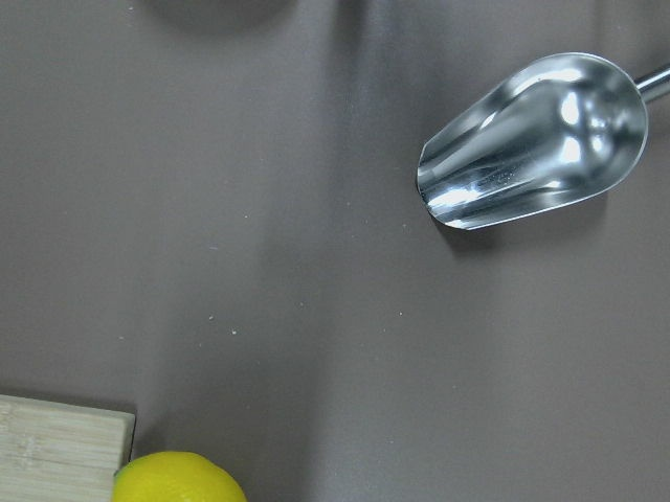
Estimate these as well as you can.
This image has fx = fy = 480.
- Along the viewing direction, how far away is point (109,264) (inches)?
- Approx. 14.0 inches.
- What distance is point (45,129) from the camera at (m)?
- Approx. 0.368 meters.
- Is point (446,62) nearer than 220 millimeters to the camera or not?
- Nope.
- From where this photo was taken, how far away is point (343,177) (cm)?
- Approx. 36.0 centimeters.
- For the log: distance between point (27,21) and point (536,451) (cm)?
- Approx. 50.0 centimeters.
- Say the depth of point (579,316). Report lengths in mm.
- Approx. 346 millimeters.
